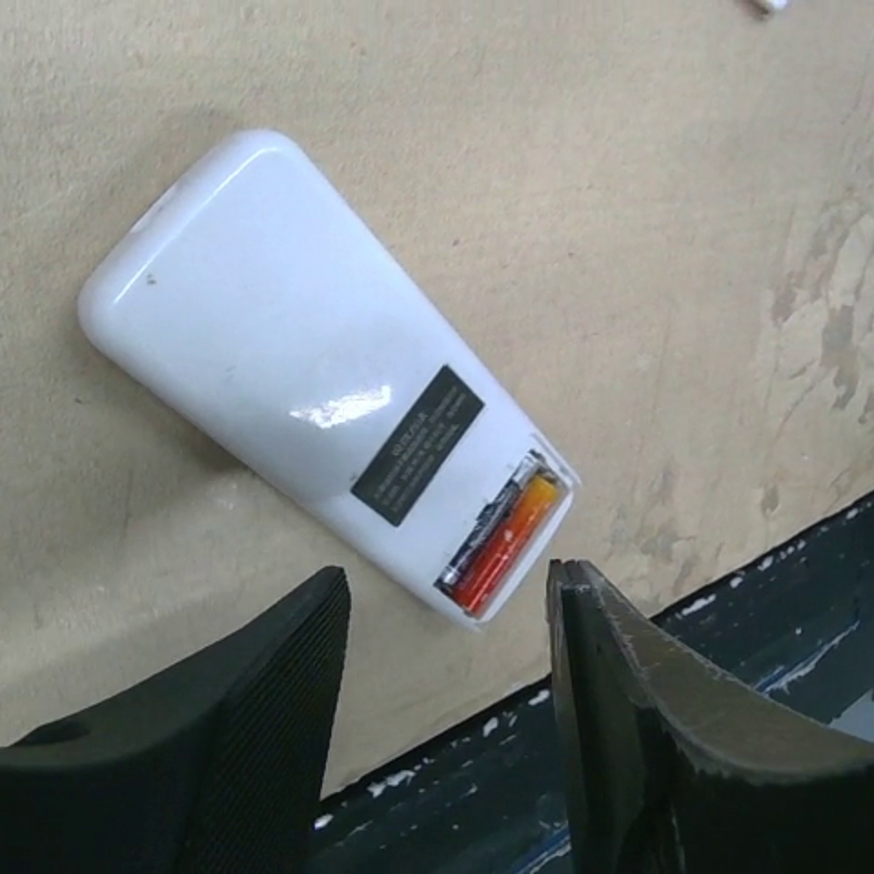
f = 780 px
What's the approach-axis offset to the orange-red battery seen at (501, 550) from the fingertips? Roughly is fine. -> Still 4 cm.
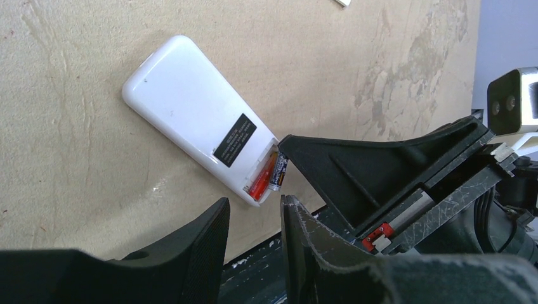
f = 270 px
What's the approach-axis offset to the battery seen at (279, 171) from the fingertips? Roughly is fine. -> Still 6 cm.
